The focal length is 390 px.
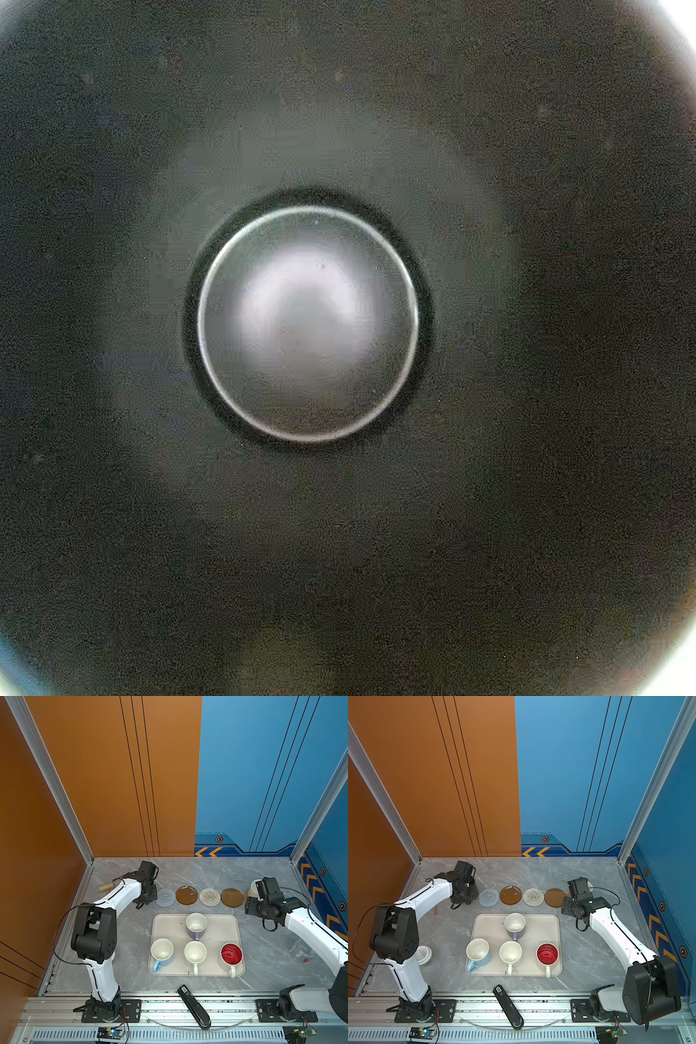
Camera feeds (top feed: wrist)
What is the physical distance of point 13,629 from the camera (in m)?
0.06

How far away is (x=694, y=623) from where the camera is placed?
0.07m

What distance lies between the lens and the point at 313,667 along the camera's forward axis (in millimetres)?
61

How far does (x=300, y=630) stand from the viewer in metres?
0.07

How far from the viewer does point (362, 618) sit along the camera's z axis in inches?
3.97

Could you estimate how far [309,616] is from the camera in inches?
2.75

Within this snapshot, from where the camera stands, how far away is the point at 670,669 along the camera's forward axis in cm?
7.0
